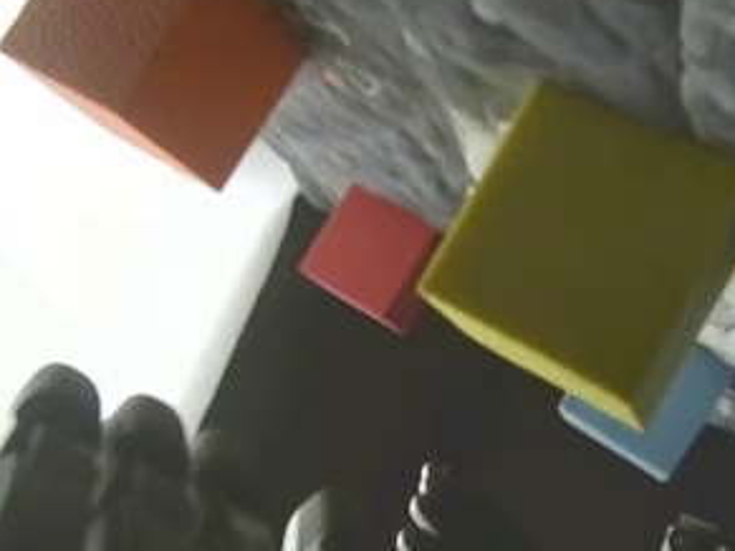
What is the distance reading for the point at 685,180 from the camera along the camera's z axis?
0.17 meters

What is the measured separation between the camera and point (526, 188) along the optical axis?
17.7 cm

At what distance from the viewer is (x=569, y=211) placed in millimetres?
172

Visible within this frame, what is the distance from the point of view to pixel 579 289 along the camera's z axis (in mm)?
167

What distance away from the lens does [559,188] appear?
0.573 ft
